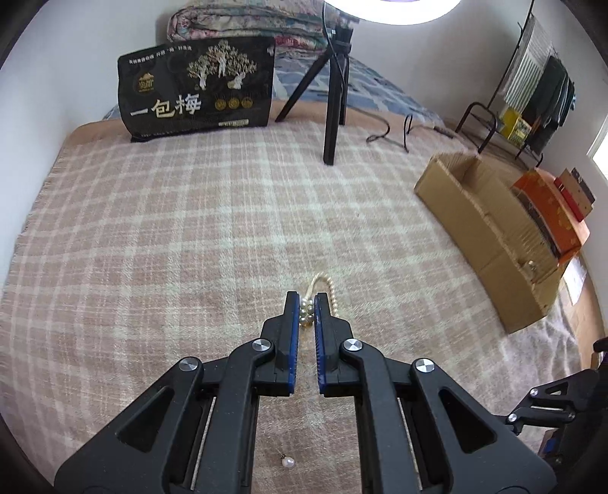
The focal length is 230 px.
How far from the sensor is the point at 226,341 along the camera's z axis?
0.516ft

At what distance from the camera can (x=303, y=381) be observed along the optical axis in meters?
0.151

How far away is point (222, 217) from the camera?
0.727ft

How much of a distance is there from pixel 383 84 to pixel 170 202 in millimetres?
960

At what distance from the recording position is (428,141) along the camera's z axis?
1.442ft

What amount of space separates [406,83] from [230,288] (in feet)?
6.286

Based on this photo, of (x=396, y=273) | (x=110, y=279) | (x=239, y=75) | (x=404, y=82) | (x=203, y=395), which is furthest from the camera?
(x=404, y=82)

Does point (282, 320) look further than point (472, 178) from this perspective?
No

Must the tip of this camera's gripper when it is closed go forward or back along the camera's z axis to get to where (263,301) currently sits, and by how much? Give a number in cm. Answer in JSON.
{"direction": "forward", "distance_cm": 5.1}

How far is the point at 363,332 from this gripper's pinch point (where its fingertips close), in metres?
0.082

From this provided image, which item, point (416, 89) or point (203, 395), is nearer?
point (203, 395)

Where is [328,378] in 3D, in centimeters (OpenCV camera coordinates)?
(0.8, 4.6, 6.8)

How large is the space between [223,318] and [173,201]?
0.457ft

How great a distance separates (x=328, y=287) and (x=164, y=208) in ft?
0.605

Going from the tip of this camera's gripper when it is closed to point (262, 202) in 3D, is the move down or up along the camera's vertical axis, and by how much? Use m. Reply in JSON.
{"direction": "up", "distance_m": 0.074}

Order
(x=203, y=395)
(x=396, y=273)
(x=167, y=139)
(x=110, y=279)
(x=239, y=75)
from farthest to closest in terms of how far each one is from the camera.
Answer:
(x=167, y=139)
(x=239, y=75)
(x=396, y=273)
(x=110, y=279)
(x=203, y=395)

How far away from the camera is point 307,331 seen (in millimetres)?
174

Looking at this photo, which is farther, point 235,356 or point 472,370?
point 472,370

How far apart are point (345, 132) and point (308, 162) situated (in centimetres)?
12.8

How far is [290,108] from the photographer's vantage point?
0.348 metres

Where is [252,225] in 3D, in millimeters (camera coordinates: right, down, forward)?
(-50, -14, 223)

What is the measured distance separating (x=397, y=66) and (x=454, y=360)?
72.11 inches

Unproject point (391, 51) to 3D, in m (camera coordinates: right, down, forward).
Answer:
(0.603, -1.311, 1.153)

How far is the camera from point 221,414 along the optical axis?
0.046 meters

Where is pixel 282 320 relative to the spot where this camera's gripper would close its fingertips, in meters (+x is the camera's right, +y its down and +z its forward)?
(-0.009, -0.001, -0.036)

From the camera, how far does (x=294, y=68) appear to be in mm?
665

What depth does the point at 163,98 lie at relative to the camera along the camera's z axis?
24.4cm
